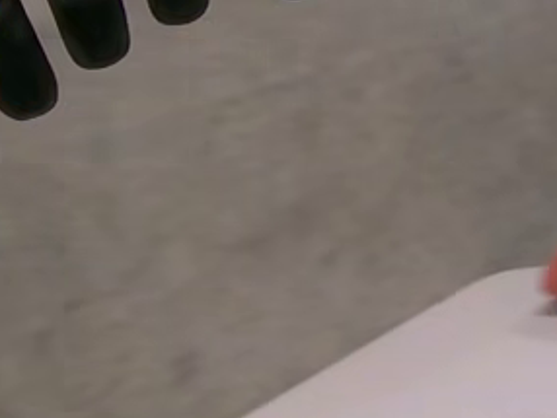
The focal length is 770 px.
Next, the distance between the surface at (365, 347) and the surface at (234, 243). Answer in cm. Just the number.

19.3

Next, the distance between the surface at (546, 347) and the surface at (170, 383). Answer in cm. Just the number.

34.3

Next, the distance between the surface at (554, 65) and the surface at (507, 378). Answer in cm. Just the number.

65.1

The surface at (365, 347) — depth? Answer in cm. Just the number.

83.7

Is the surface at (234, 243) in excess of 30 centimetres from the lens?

yes

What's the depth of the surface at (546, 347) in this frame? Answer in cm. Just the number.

63.0

